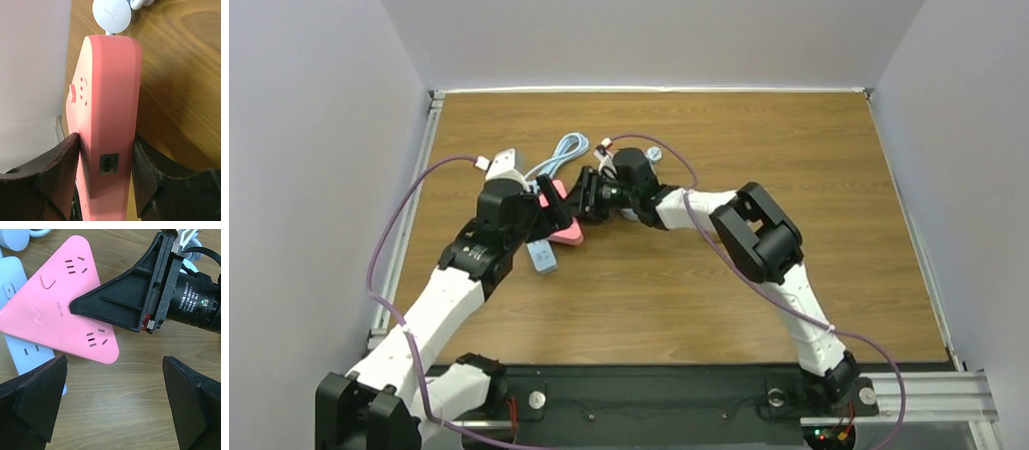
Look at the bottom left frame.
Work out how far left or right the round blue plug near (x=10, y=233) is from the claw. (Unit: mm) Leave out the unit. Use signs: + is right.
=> -120
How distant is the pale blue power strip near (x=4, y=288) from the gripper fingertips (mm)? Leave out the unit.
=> 154
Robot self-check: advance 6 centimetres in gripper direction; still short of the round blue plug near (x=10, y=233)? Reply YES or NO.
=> YES
